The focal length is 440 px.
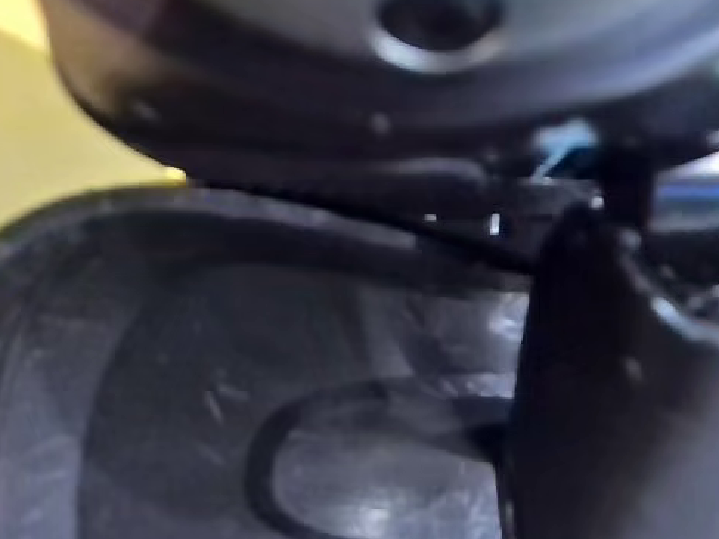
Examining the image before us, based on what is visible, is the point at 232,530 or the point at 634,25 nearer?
the point at 634,25

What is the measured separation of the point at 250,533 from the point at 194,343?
0.134ft

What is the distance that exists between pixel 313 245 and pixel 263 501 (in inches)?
2.11

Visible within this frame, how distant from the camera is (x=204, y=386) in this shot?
8.7 cm

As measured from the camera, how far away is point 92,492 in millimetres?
91

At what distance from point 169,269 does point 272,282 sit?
0.018 m

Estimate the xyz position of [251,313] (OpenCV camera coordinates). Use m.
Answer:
(-0.019, 0.008, 0.084)

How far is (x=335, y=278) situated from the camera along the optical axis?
0.267 feet

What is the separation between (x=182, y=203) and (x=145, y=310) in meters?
0.025

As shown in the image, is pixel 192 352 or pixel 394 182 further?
pixel 192 352

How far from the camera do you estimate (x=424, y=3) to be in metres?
0.039

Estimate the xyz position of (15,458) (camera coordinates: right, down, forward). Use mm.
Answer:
(-63, 35, 87)

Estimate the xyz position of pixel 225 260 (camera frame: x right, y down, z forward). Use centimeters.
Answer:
(-2.3, -0.1, 8.1)

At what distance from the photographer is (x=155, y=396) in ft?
0.289

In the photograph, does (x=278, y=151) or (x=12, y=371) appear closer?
(x=278, y=151)

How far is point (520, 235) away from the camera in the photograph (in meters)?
0.070

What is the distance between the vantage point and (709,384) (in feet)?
0.109

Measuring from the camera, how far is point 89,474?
0.298 ft

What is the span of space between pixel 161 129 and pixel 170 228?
0.023 metres

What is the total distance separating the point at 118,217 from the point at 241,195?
0.071 ft

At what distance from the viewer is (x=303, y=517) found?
0.089m
